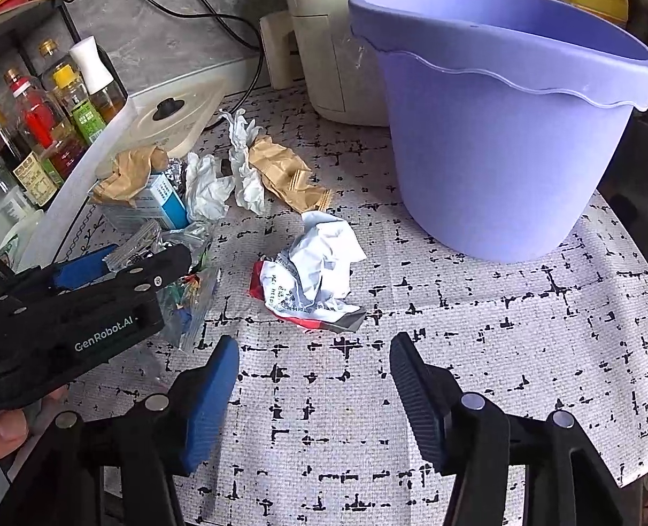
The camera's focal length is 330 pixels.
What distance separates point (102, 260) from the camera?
7.4 inches
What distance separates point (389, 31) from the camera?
4.5 inches
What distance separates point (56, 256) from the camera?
12.8 inches
